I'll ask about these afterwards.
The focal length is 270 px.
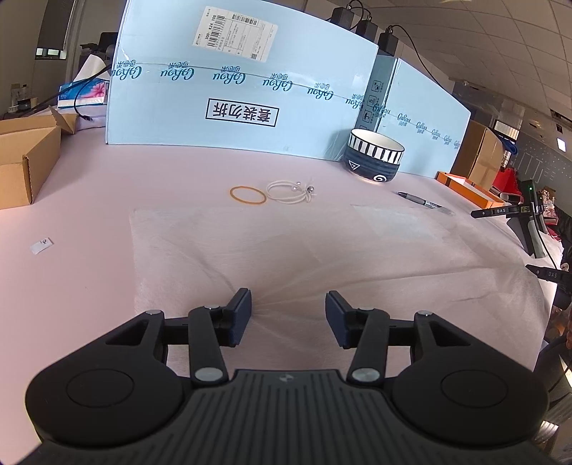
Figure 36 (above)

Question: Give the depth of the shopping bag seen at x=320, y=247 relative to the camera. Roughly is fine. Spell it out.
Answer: twenty-five centimetres

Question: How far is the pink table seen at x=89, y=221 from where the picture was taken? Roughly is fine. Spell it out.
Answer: nineteen centimetres

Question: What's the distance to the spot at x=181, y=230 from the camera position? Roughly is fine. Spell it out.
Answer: twenty-two centimetres

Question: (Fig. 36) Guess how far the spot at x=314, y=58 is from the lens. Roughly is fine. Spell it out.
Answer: forty-two centimetres

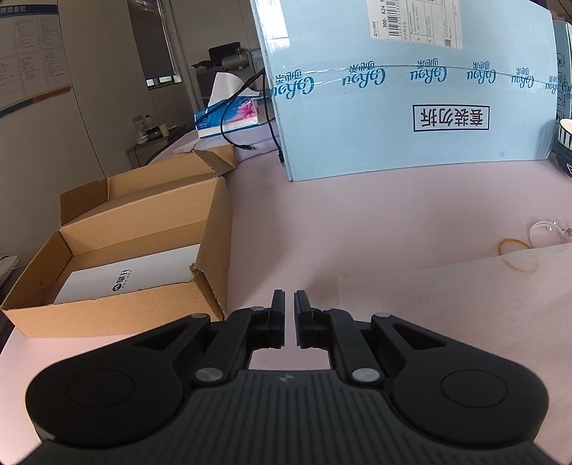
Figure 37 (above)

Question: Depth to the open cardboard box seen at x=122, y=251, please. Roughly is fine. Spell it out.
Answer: thirty centimetres

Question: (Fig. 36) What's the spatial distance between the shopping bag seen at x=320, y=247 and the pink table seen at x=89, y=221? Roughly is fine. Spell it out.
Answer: twenty-two centimetres

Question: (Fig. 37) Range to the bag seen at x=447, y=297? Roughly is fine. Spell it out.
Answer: sixteen centimetres

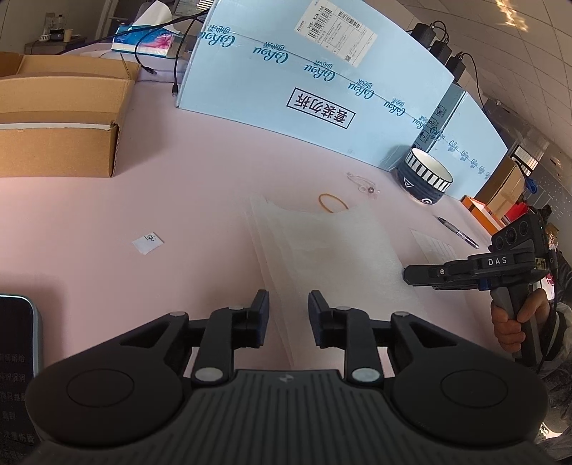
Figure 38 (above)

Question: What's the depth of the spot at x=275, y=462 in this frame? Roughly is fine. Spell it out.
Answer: three centimetres

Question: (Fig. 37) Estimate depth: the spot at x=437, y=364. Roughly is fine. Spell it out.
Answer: six centimetres

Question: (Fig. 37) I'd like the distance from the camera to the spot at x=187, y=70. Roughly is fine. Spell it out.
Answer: three hundred twenty-six centimetres

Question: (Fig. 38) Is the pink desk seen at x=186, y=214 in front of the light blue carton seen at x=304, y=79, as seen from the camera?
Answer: yes

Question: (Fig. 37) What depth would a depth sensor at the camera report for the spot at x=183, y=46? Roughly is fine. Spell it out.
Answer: three hundred six centimetres

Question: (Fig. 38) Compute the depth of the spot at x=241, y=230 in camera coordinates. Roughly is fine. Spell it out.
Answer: twenty-two centimetres

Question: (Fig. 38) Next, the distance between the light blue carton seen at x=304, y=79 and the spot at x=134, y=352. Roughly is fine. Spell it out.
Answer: forty-four centimetres

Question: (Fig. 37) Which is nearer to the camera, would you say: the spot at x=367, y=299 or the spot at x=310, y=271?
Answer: the spot at x=367, y=299

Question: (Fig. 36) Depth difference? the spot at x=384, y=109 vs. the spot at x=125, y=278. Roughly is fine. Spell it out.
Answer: thirty-nine centimetres

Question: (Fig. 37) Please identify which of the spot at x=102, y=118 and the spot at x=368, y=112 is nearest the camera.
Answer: the spot at x=368, y=112

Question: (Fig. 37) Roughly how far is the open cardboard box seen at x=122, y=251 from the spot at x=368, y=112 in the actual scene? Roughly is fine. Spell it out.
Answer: thirty-six centimetres

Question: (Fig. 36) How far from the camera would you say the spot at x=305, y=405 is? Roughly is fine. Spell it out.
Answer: five centimetres

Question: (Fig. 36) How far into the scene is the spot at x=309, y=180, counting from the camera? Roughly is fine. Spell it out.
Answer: forty-one centimetres

